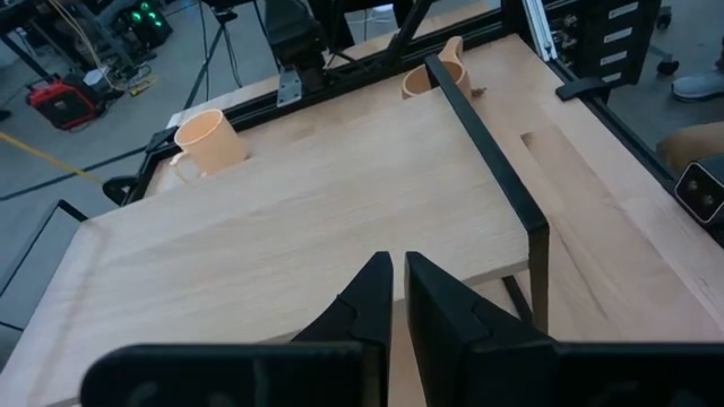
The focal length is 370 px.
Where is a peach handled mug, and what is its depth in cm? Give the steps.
Pixel: (207, 140)
Endpoints: (170, 162), (233, 131)
Span in the image = sqrt((233 - 170)**2 + (162 - 131)**2) = 70 px
Real span ~ 10.9 cm
Distance from the camera = focal length * real span / span in the image = 370 * 10.9 / 70 = 57.6 cm
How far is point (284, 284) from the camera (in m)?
0.251
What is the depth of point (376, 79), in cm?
65.9
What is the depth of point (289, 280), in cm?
25.1
